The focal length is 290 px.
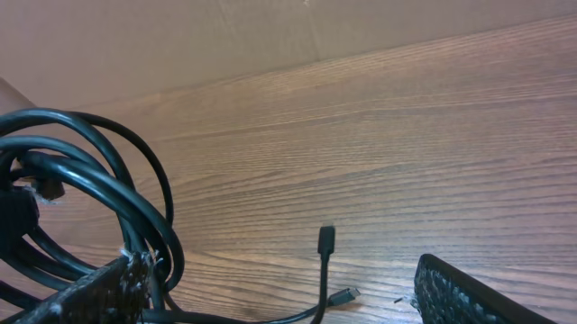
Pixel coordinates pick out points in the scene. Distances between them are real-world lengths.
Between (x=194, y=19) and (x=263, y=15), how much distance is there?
133 mm

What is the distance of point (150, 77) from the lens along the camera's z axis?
661 millimetres

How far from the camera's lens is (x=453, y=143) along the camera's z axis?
1.139 feet

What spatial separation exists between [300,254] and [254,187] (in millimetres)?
121

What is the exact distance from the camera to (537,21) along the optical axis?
1.408 feet

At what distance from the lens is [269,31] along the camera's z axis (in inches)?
20.65

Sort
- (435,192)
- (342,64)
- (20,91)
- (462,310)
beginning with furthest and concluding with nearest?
1. (20,91)
2. (342,64)
3. (435,192)
4. (462,310)

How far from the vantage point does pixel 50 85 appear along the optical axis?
2.431ft

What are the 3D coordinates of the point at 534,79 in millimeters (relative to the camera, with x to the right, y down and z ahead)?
(314, -103, 367)

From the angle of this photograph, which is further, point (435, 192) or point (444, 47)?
point (444, 47)

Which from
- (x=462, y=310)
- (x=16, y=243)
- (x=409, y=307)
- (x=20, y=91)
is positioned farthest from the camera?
(x=20, y=91)

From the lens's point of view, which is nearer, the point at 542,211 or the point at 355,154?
the point at 542,211

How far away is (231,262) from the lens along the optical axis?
1.127ft

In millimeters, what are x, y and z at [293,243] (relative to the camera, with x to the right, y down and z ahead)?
(8, 94, 333)

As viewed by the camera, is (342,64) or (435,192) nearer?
(435,192)

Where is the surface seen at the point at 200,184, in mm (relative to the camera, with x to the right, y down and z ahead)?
(-129, 36, 443)

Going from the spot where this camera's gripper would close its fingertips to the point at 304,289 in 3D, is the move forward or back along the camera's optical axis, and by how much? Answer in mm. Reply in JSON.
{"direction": "forward", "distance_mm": 203}

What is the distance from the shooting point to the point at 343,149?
1.298ft

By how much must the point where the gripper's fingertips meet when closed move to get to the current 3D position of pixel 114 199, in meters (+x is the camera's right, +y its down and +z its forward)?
(-0.062, -0.021, 0.011)

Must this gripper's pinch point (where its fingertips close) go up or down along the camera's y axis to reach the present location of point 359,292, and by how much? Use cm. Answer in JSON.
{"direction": "down", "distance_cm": 9.2}

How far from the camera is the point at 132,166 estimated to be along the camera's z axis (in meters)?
0.529

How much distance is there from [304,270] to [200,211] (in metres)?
0.177

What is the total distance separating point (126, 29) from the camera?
0.573m

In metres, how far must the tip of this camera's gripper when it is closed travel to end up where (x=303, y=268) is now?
0.232

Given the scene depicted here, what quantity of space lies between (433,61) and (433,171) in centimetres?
21.0

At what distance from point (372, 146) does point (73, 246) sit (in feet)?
1.552

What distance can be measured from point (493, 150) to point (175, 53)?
22.60 inches
